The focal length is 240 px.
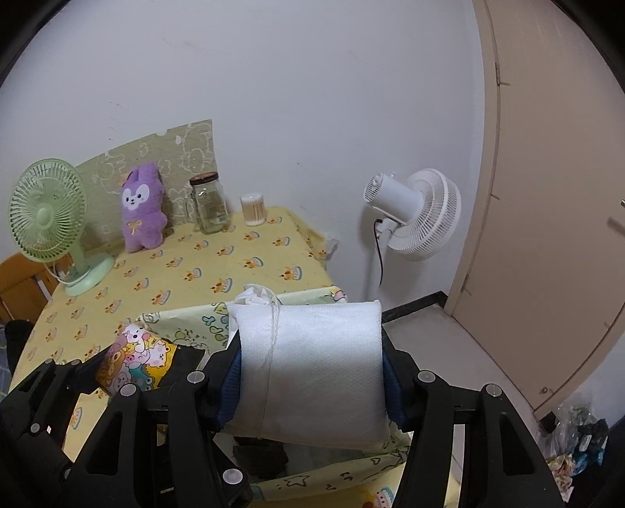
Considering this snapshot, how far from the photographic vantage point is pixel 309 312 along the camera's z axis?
0.103 metres

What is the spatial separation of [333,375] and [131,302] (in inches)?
16.62

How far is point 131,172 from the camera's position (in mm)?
462

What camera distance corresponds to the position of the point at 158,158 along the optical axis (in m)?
0.499

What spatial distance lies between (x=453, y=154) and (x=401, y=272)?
575 mm

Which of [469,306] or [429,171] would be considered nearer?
[429,171]

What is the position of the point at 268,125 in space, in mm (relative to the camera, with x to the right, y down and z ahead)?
(-113, -385, 557)

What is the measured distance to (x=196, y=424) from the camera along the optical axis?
0.170 feet

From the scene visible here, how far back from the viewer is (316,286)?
36.8 centimetres

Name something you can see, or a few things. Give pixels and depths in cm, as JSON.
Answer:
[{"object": "bin", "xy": [188, 321], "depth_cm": 19.1}, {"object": "white drawstring pouch", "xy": [313, 371], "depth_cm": 8.8}]

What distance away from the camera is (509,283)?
0.788m

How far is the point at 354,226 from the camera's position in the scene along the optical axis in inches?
32.11

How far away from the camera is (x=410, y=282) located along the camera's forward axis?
3.588 feet

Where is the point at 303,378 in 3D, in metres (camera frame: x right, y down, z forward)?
(-0.003, 0.042, 0.088)

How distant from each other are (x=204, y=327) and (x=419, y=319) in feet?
4.157

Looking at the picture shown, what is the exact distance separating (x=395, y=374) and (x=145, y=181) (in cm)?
64.5

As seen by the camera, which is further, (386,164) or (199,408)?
(386,164)

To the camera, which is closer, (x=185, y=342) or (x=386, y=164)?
(x=185, y=342)
